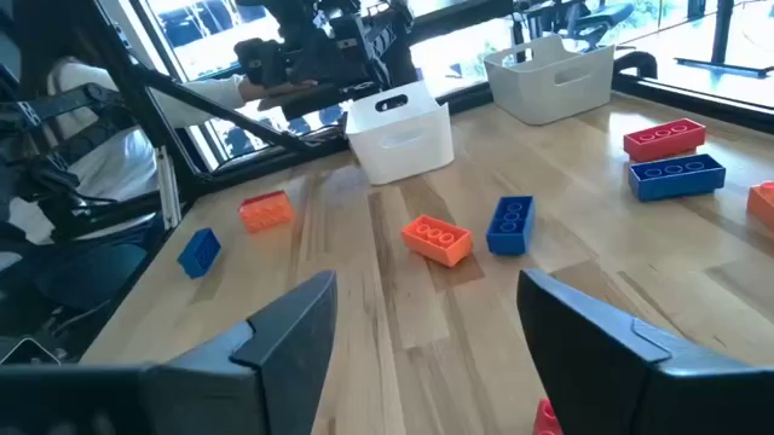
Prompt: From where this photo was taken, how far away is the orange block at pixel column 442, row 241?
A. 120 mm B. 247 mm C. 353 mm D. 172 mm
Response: C

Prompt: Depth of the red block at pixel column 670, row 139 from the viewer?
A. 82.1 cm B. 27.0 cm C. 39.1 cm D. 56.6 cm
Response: C

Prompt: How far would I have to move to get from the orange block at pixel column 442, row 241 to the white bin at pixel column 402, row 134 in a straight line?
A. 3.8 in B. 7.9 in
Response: B

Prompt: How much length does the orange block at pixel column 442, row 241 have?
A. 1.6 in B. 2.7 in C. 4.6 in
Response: B

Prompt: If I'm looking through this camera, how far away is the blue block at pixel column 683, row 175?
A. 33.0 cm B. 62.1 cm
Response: A

